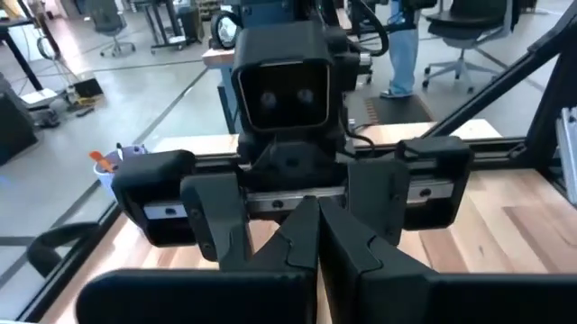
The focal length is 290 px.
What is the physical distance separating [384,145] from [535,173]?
0.25 meters

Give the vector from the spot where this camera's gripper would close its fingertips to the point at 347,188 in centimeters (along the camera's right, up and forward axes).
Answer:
(1.8, 0.7, 3.2)

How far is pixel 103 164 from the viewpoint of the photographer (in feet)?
1.25

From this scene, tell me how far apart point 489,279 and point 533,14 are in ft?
19.40

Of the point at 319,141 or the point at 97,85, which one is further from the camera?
the point at 97,85

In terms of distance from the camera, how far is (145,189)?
151 mm

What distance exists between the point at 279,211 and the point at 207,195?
43 mm

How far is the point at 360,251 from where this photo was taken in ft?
0.22

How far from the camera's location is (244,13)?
0.596 ft

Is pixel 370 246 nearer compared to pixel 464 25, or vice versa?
pixel 370 246

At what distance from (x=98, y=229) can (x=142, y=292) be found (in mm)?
528

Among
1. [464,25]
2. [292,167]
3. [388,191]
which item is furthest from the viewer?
[464,25]

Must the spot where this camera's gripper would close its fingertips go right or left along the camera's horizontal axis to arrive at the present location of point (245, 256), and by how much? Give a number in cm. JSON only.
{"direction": "left", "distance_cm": 2.9}

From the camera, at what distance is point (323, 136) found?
0.528 feet

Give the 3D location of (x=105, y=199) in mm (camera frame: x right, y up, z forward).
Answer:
(-1242, -233, 1941)

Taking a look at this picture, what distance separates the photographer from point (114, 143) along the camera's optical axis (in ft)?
8.57

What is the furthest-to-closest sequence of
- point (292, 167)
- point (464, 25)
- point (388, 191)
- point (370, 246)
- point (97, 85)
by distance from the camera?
1. point (97, 85)
2. point (464, 25)
3. point (292, 167)
4. point (388, 191)
5. point (370, 246)

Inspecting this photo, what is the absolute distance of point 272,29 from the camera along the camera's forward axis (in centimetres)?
14.5

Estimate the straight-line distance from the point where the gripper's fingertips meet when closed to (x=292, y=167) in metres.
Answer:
0.05

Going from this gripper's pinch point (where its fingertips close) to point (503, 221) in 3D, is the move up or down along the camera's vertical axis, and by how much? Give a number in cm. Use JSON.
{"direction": "down", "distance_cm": 6.3}

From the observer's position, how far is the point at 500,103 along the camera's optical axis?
2.48 metres

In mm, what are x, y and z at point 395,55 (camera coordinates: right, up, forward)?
(924, 963, 2557)

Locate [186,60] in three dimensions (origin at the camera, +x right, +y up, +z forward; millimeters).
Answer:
(-1637, 1635, 4569)

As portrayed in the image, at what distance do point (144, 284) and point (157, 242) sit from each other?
0.16 meters

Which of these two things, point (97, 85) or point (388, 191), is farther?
point (97, 85)

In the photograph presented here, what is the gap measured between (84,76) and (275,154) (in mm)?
5363

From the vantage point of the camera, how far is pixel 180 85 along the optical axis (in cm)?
366.1
